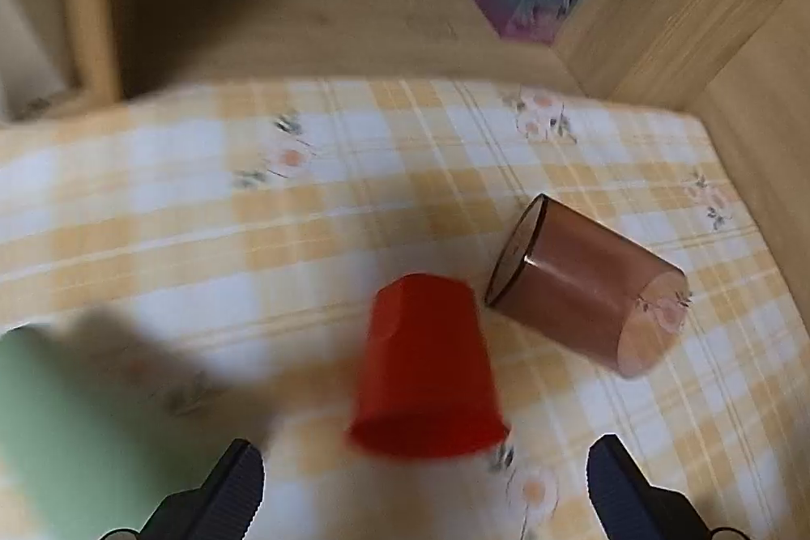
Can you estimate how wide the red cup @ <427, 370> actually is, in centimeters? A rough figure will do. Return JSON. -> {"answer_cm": 5}
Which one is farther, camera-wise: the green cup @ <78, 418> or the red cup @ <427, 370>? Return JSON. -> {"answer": "red cup"}
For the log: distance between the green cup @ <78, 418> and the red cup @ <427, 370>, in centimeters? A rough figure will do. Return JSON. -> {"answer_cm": 12}
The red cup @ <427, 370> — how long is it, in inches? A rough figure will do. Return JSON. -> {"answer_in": 3}
